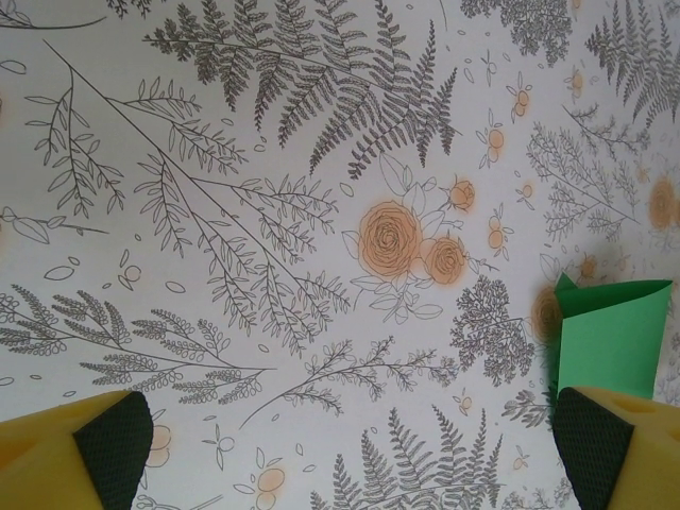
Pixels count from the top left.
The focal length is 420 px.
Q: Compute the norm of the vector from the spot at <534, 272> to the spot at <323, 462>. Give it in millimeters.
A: 182
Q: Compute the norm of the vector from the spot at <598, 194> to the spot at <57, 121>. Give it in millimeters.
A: 337
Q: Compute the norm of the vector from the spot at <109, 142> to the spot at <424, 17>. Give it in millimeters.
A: 170
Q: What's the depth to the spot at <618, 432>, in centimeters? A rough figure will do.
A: 7
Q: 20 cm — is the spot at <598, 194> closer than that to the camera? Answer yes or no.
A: No
